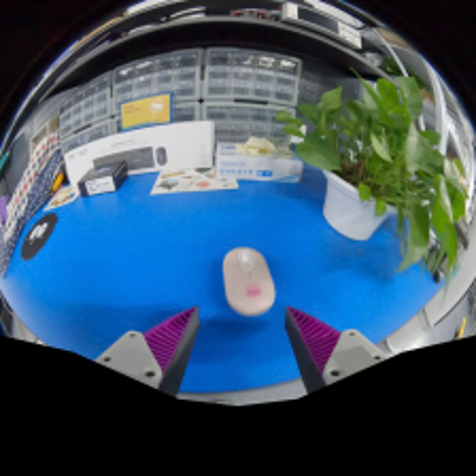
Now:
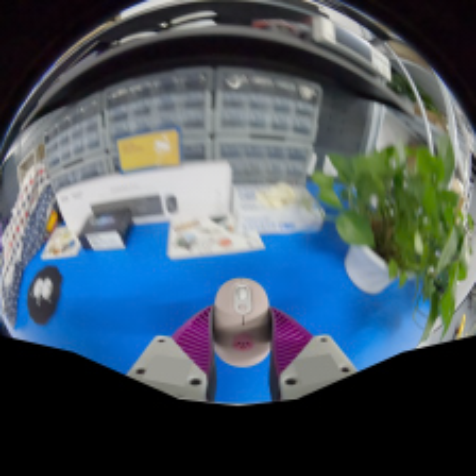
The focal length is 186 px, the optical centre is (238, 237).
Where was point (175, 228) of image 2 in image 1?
[162, 176]
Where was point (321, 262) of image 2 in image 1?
[296, 205]
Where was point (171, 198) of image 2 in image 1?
[160, 150]
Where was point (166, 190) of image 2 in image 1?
[158, 143]
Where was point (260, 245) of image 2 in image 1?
[235, 188]
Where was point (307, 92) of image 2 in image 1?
[286, 64]
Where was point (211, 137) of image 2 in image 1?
[200, 101]
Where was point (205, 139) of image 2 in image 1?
[194, 103]
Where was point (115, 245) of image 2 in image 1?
[108, 188]
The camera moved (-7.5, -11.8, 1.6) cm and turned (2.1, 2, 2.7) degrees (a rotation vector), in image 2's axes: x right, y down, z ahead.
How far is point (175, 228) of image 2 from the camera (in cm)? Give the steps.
In image 1: (162, 176)
Lens distortion: too large to triangulate
Depth ≈ 44.6 cm
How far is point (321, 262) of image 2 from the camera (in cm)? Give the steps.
In image 1: (296, 205)
Lens distortion: too large to triangulate
Depth ≈ 38.7 cm
